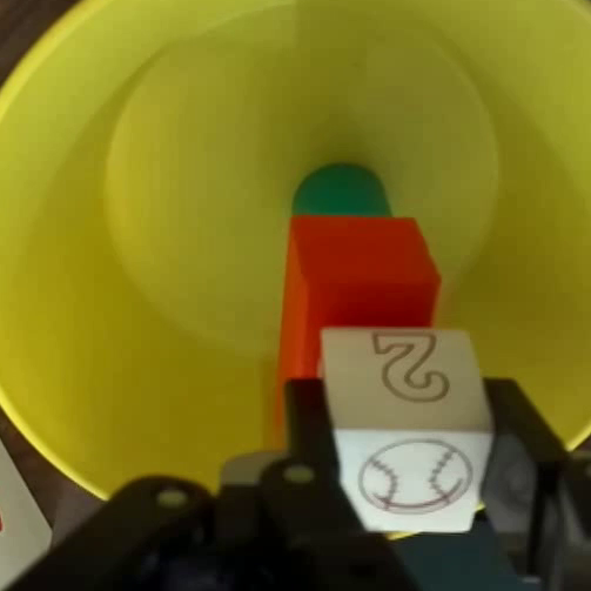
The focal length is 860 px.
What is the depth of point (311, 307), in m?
0.180
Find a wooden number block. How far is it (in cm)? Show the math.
Position in the image: (409, 411)
Endpoints: (405, 328), (410, 530)
Size in pixels = √((410 − 405)² + (530 − 328)²) = 202 px
Real size ≈ 3.9 cm
Depth = focal length × real size ÷ size in pixels = 860 × 3.9 ÷ 202 = 16.6 cm
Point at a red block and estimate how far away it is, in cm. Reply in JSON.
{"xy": [362, 276], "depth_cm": 17.8}
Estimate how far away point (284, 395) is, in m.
0.158
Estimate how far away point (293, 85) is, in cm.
24.1
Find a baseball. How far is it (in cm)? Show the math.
Position in the image: (415, 472)
Endpoints: (360, 477), (474, 477)
Size in pixels = 474 − 360 = 114 px
Real size ≈ 2.1 cm
Depth = focal length × real size ÷ size in pixels = 860 × 2.1 ÷ 114 = 15.8 cm
